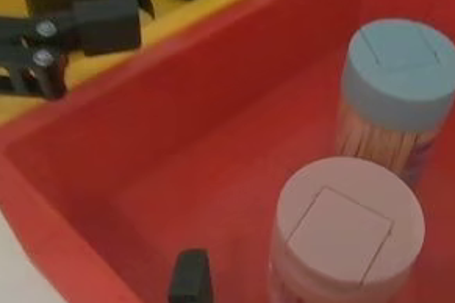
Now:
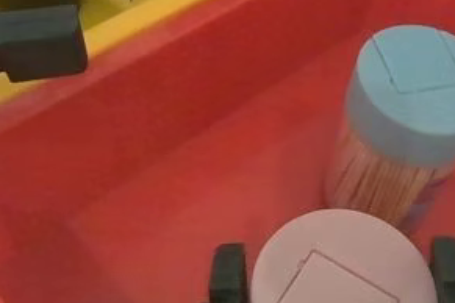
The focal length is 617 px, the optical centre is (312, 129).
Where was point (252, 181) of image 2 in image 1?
[266, 163]
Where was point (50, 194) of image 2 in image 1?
[100, 173]
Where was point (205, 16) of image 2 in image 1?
[223, 21]
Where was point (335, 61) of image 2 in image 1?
[331, 64]
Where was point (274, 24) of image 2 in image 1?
[278, 29]
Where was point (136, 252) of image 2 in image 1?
[171, 222]
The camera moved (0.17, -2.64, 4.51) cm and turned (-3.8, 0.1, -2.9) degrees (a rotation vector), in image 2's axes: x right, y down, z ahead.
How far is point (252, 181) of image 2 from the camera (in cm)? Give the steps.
Same point in image 1: (266, 163)
Lens distortion: small
With the camera's turn undone = (266, 163) rotated by (3.8, -0.1, 2.9) degrees = (264, 120)
Shift in y = 120 - 181 = -61 px
Pixels from centre = 120 - 129 = -9 px
Depth = (focal length × move down - pixels from centre × move ahead) / shift = (617 × (-2.64) - (-9) × 4.51) / (-61) = (-1628.88 - (-40.59)) / (-61) = -1588.29 / (-61) = 26.0 cm
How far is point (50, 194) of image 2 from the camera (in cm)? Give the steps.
Same point in image 1: (100, 173)
Lens distortion: small
With the camera's turn undone = (100, 173) rotated by (3.8, -0.1, 2.9) degrees = (98, 121)
Shift in y = 121 - 194 = -73 px
Pixels from centre = 121 - 129 = -8 px
Depth = (focal length × move down - pixels from centre × move ahead) / shift = (617 × (-2.64) - (-8) × 4.51) / (-73) = (-1628.88 - (-36.08)) / (-73) = -1592.8 / (-73) = 21.8 cm
